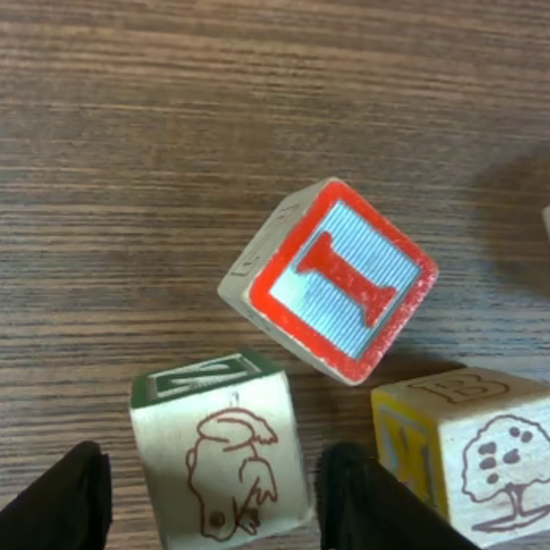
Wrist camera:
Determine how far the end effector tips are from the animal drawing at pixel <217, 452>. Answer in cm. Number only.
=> 0.4
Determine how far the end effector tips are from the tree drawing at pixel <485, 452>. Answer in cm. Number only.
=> 5.6
